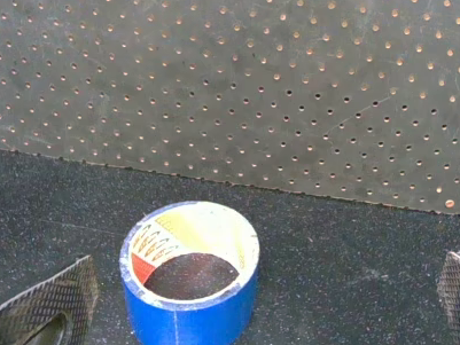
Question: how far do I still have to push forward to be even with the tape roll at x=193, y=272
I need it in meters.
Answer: About 0.134 metres.

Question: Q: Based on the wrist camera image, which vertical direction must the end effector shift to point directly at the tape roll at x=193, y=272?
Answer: Down.

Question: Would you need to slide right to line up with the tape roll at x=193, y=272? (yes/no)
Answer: No.

